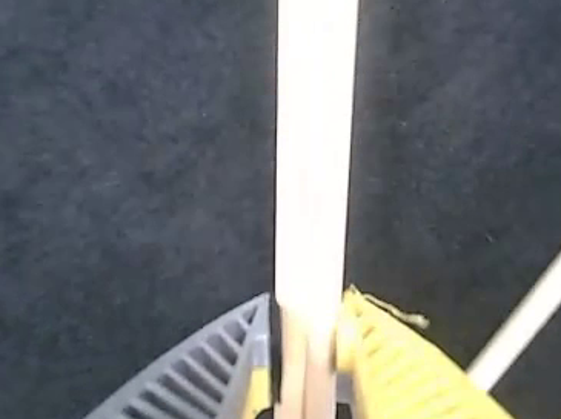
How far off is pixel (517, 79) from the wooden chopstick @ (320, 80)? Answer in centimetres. About 4.8 cm, straight-line.
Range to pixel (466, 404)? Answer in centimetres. 9.9 cm or so.
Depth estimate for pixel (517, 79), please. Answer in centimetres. 14.1 cm.
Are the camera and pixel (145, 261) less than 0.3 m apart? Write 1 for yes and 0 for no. 1
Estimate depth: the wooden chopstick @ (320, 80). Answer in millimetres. It's 118 mm away.
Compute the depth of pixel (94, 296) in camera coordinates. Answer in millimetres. The camera is 156 mm from pixel (94, 296).
